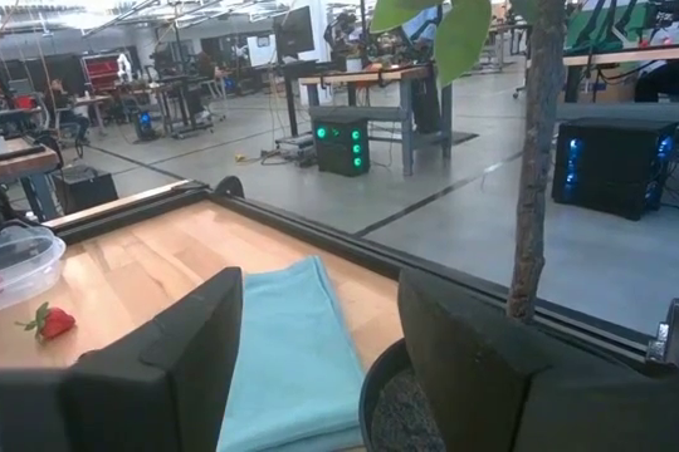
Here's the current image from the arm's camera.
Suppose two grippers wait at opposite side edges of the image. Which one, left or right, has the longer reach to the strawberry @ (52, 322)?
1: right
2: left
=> 1
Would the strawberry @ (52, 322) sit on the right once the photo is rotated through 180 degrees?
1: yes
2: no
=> 1
